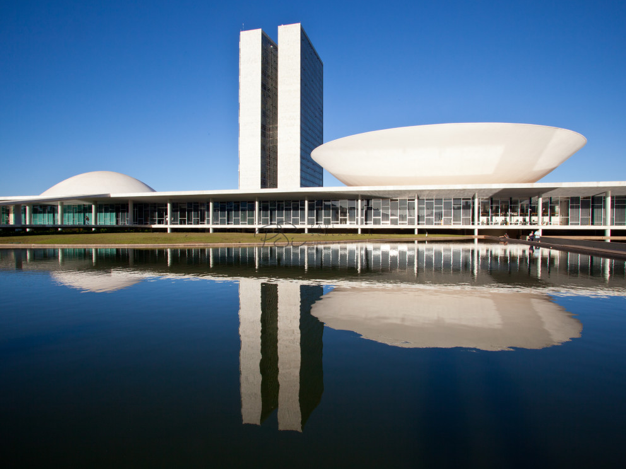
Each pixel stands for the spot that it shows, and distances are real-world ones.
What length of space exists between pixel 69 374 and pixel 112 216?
49786 mm

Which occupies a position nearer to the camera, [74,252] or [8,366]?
[8,366]

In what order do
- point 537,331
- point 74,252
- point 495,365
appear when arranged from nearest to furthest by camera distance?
point 495,365
point 537,331
point 74,252

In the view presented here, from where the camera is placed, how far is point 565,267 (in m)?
13.0

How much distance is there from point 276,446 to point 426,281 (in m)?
7.73

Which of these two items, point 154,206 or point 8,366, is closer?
point 8,366

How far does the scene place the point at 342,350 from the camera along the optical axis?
4690 mm

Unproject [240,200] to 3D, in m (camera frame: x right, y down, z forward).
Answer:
(-8.05, -3.80, 43.76)

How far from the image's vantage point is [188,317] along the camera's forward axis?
20.7 ft

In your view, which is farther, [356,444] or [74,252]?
[74,252]

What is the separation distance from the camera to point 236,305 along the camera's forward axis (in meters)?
7.09

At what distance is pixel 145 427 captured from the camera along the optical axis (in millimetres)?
3013

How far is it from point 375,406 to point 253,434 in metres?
1.03

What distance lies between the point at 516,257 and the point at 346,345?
14061 millimetres

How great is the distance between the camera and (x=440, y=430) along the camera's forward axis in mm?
2918

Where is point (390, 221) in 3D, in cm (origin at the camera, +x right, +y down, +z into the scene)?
(797, -133, 4072)

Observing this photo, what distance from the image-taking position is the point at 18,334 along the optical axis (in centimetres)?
540

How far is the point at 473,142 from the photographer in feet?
109

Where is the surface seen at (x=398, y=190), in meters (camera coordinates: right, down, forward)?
(7.47, -3.88, 34.50)

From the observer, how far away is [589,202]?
37.2 m

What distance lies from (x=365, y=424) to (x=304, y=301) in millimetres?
4474

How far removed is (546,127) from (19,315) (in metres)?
36.2

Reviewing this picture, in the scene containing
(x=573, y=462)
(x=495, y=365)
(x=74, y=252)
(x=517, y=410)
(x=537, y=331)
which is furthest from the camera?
(x=74, y=252)
